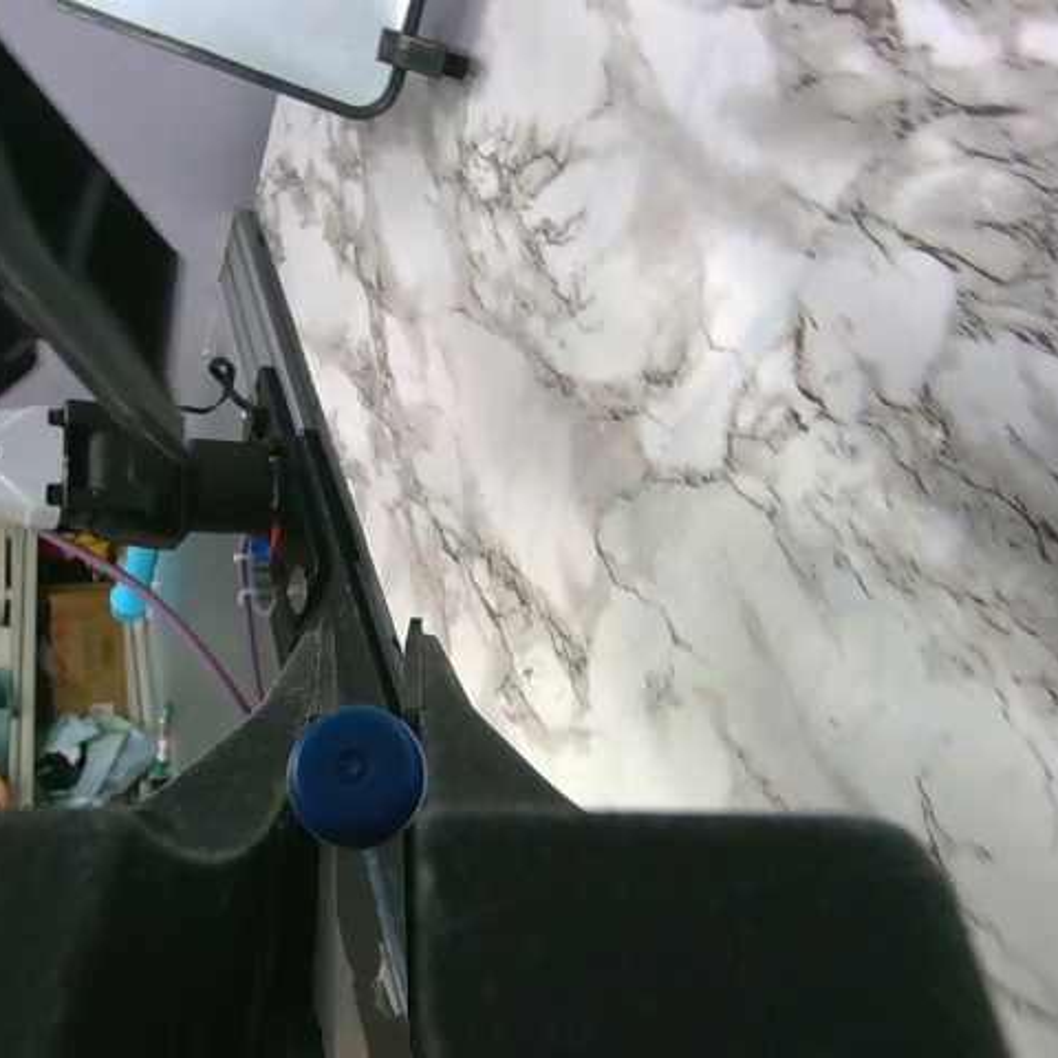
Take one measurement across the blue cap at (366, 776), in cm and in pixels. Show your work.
Actual span ≈ 1.3 cm
Edge pixels: (287, 776), (426, 776)
Span in the image = 426 - 287 = 139 px
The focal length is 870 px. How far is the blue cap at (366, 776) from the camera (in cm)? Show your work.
Distance from the camera = focal length × actual span / span in the image = 870 × 1.3 / 139 = 8.1 cm
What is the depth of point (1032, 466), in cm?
16.6
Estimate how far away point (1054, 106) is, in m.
0.164
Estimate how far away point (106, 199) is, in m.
0.167
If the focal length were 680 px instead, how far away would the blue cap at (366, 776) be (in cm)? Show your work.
Distance from the camera = focal length × actual span / span in the image = 680 × 1.3 / 139 = 6.4 cm
